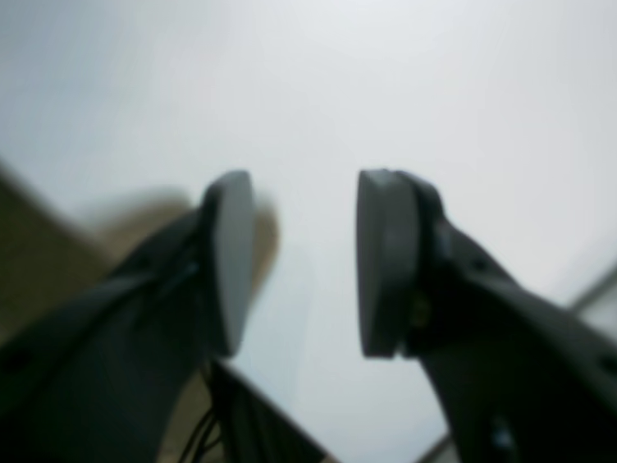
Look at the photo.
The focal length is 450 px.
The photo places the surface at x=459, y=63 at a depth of 15.0 centimeters.
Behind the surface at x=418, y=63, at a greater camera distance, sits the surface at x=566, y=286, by 5.6 centimeters.
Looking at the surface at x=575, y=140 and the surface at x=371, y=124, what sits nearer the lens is the surface at x=371, y=124.
